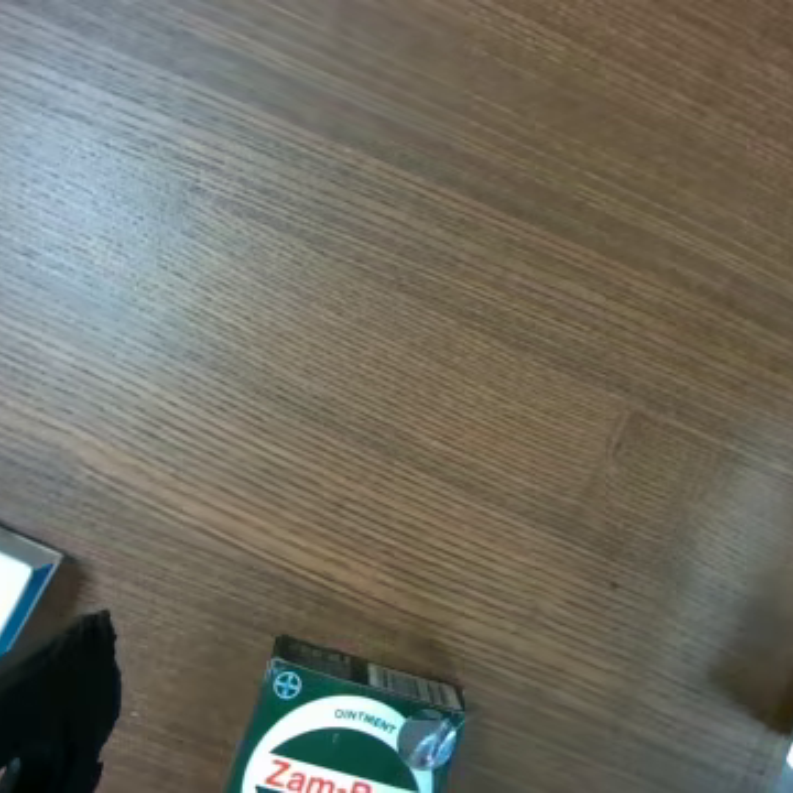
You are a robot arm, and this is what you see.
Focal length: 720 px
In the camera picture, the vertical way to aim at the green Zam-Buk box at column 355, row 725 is down.
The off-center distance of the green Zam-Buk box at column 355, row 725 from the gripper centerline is 3.2cm left.
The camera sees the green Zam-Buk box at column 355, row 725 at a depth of 20.9cm.
